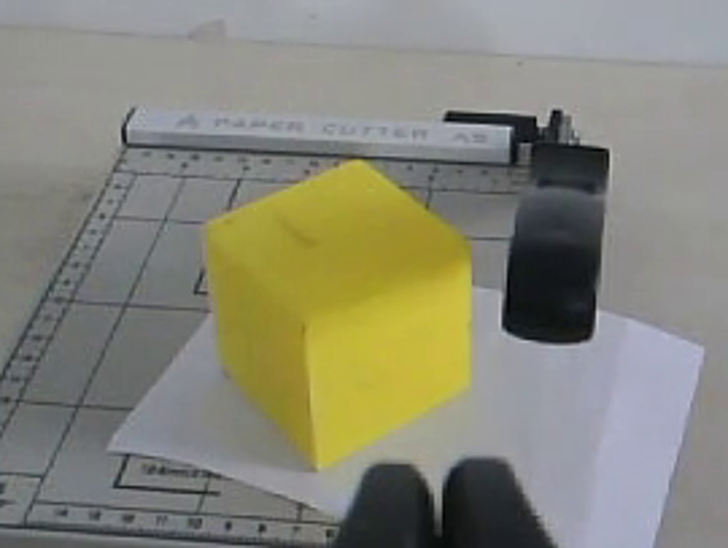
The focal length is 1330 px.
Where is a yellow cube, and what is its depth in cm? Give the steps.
Position in the image: (338, 282)
Opposite edges: (289, 191), (405, 423)
Span in the image = √((405 - 289)² + (423 - 191)²) = 259 px
Physical span ≈ 8.3 cm
Depth = focal length × physical span / span in the image = 1330 × 8.3 / 259 = 42.6 cm
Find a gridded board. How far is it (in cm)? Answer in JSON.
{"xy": [39, 514], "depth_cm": 40.4}
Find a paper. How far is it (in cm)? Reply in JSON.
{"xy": [591, 417], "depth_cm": 43.4}
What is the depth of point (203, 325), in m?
0.47
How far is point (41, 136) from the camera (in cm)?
64.1
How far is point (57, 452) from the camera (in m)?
0.42
